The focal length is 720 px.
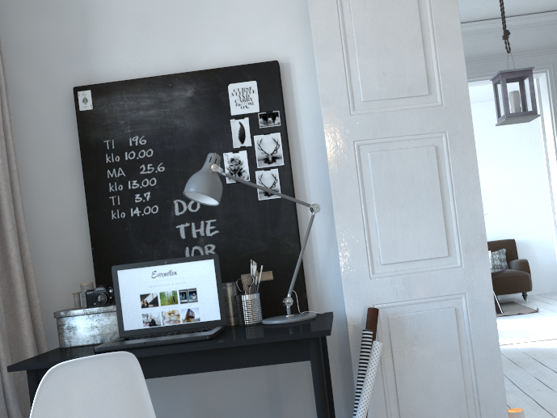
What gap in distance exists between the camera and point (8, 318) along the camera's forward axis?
3067 millimetres

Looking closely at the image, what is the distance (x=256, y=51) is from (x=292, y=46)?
0.54ft

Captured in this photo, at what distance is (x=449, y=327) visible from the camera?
3097mm

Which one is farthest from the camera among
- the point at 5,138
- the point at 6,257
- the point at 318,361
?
the point at 5,138

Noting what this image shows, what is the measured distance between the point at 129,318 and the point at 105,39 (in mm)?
1335

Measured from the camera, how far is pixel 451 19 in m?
3.19

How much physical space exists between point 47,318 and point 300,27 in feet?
5.86

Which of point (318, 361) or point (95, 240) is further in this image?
point (95, 240)

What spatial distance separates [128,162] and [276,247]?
0.78 metres

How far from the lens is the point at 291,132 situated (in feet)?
10.9

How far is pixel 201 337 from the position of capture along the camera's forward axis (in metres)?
2.60

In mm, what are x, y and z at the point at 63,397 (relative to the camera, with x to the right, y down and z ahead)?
(-598, 525, 2004)

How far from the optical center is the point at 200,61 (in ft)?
11.0

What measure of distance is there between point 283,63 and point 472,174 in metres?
1.00

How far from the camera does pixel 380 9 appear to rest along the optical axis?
10.4 ft

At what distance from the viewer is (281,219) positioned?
3236 mm

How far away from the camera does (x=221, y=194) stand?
112 inches

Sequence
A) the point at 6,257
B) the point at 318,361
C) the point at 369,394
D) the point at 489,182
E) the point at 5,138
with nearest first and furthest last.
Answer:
1. the point at 318,361
2. the point at 369,394
3. the point at 6,257
4. the point at 5,138
5. the point at 489,182

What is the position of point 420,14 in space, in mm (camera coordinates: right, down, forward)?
(631, -858, 3188)

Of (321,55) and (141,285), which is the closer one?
(141,285)

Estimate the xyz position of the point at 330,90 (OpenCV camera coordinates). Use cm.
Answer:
(23, -51, 313)

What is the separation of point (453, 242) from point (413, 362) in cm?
55
